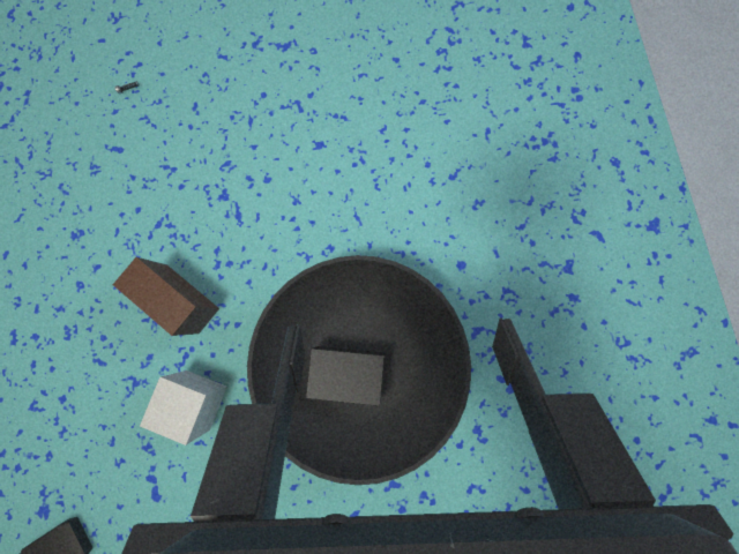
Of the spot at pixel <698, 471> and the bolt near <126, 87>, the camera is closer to the spot at pixel <698, 471>.
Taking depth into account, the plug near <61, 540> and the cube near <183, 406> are 0.138 meters apart.
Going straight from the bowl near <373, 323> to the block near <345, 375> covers 0.046 meters.
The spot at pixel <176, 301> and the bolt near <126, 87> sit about 0.194 meters from each other.
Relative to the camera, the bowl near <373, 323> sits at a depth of 0.277 meters.
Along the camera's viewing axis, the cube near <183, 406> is 0.247 meters out.
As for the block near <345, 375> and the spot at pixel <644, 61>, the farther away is the spot at pixel <644, 61>.
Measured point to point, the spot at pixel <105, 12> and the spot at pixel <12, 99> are 0.108 meters apart.
